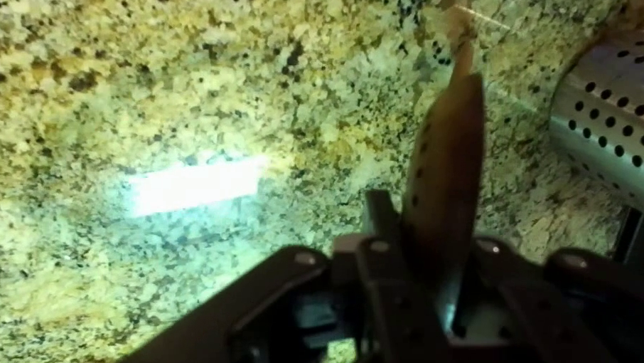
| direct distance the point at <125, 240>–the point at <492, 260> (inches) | 11.4 |
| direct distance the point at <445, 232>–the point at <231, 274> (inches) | 11.6 |
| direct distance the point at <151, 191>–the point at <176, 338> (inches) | 10.8 |
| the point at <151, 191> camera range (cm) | 34.6 |
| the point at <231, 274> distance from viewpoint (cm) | 40.1 |
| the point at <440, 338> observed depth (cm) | 7.8 |
